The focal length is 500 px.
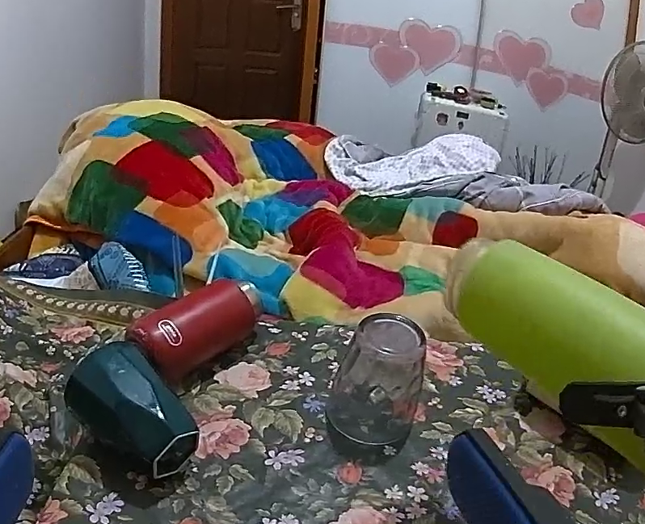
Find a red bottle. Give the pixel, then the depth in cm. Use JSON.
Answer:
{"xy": [195, 326], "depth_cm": 40.3}

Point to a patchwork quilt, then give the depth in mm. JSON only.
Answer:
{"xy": [239, 193], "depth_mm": 973}

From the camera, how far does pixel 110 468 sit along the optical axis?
1.046 feet

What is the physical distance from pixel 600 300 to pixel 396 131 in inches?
84.76

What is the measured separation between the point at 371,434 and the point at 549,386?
17.4 cm

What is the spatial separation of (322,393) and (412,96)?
2030 millimetres

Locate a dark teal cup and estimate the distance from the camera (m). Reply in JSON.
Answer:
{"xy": [130, 411], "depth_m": 0.302}

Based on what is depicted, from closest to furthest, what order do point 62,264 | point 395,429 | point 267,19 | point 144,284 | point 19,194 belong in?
point 395,429, point 144,284, point 62,264, point 19,194, point 267,19

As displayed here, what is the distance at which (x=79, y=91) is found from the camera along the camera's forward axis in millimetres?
2008

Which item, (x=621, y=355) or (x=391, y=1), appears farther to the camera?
(x=391, y=1)

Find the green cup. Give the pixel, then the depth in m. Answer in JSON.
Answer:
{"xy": [579, 338], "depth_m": 0.218}

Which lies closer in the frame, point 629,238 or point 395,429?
point 395,429

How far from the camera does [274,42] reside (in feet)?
8.761

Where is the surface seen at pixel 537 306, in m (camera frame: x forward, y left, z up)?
(0.240, -0.112, -0.021)

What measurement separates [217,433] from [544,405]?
0.305m

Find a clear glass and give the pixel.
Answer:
(377,391)

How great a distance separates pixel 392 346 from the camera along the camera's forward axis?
35.7cm

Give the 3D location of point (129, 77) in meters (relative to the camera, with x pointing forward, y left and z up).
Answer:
(2.553, 1.062, 1.074)

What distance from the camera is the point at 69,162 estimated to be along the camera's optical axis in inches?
34.23

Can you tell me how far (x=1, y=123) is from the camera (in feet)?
4.755

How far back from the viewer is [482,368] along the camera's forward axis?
470mm

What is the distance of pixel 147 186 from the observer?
79.2cm
